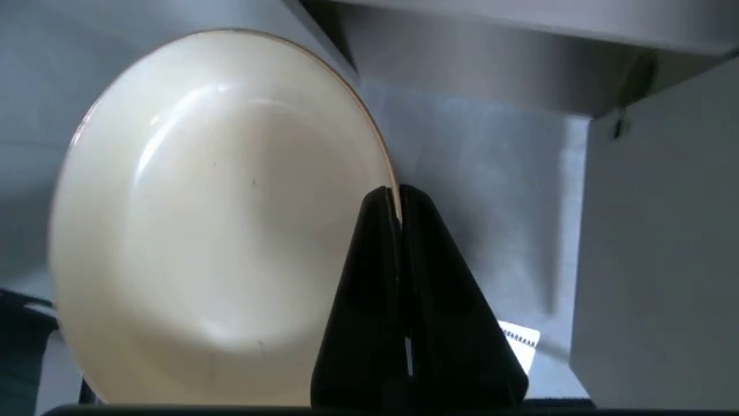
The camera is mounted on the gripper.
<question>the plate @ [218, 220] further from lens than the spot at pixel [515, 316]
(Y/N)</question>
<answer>N.</answer>
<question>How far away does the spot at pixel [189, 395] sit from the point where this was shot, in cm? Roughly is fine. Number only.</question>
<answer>17</answer>
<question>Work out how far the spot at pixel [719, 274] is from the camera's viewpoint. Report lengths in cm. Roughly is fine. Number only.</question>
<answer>28</answer>
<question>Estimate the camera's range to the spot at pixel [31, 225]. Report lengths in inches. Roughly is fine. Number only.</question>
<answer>25</answer>
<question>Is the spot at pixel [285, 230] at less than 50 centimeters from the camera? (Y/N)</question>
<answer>Y.</answer>
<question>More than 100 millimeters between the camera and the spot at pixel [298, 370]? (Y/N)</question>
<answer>Y.</answer>
